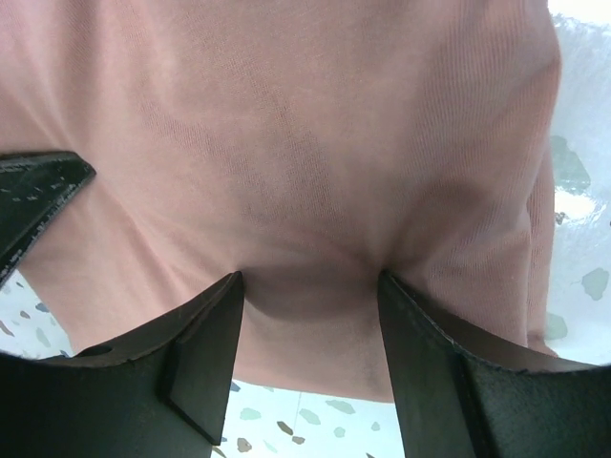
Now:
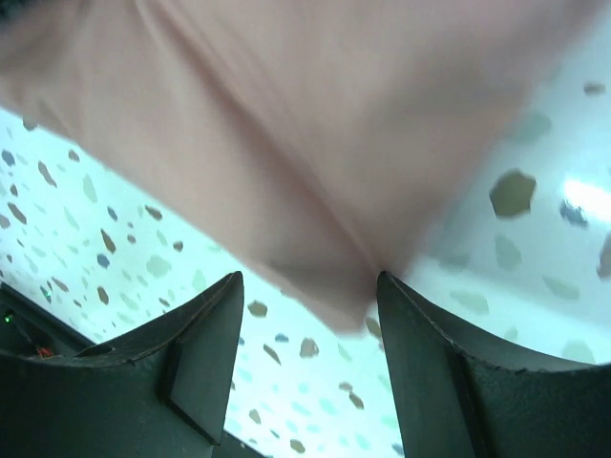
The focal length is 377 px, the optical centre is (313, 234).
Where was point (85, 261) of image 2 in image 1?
hidden
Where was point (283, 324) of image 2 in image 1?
hidden
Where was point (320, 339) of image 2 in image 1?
[249, 437]
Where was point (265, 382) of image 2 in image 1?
out of view
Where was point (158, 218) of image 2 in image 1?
hidden
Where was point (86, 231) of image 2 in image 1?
hidden
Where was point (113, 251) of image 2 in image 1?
hidden
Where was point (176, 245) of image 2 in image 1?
hidden
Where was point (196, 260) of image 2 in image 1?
hidden
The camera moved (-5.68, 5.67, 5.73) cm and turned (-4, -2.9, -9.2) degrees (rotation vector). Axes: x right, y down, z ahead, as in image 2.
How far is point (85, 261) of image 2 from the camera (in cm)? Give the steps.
Same point in image 1: hidden, so can't triangulate
Depth ~ 30.0 cm
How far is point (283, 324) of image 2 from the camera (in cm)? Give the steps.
Same point in image 1: hidden, so can't triangulate
Depth ~ 22.9 cm
